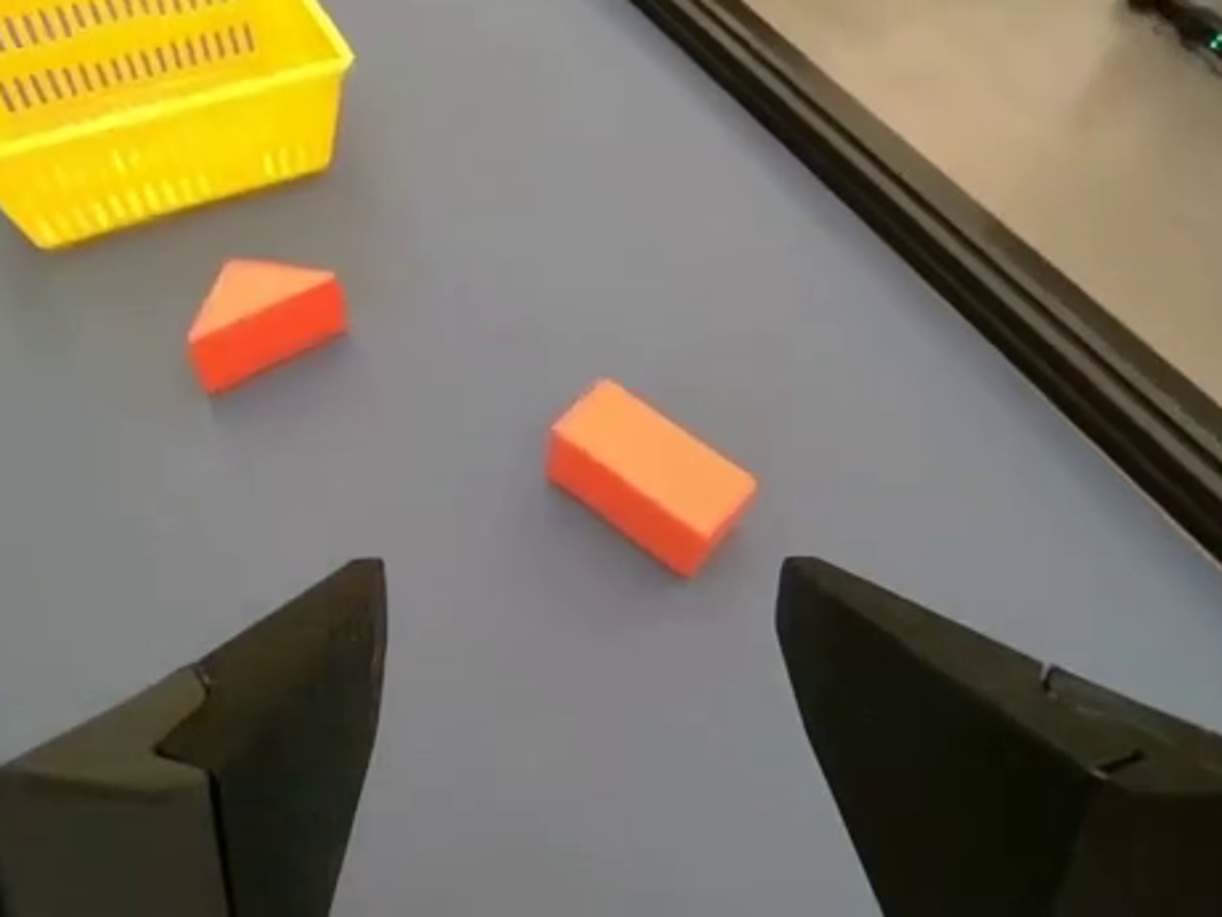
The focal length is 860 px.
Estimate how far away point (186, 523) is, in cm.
28.1
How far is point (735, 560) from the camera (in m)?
0.283
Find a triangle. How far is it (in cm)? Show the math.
Location: (266, 319)
Endpoints: (189, 344), (332, 275)
Span in the image = sqrt((332 - 189)^2 + (344 - 275)^2) = 159 px
Actual span ≈ 5.4 cm
Depth = focal length * actual span / span in the image = 860 * 5.4 / 159 = 29.2 cm
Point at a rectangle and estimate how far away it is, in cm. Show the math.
Location: (650, 475)
Endpoints: (565, 412), (726, 534)
Span in the image = sqrt((726 - 565)^2 + (534 - 412)^2) = 202 px
Actual span ≈ 6.2 cm
Depth = focal length * actual span / span in the image = 860 * 6.2 / 202 = 26.4 cm
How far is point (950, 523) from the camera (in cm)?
29.3
